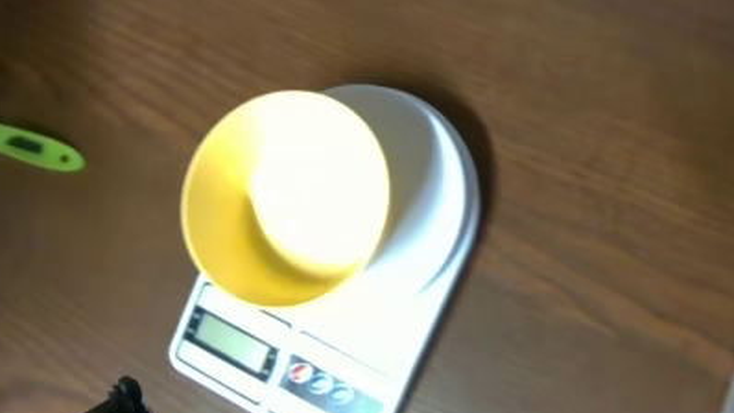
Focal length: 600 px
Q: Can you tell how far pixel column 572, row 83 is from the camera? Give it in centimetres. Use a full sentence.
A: Pixel column 572, row 83 has a depth from the camera of 37.4 centimetres.
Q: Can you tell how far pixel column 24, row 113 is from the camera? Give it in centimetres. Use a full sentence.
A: Pixel column 24, row 113 has a depth from the camera of 49.5 centimetres.
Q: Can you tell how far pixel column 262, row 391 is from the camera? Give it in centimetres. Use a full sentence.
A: Pixel column 262, row 391 has a depth from the camera of 38.1 centimetres.
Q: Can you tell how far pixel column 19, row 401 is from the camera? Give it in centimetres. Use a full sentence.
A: Pixel column 19, row 401 has a depth from the camera of 45.0 centimetres.
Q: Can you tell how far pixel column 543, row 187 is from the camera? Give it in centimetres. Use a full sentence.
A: Pixel column 543, row 187 has a depth from the camera of 36.8 centimetres.
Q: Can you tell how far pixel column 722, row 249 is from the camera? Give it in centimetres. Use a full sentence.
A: Pixel column 722, row 249 has a depth from the camera of 33.0 centimetres.
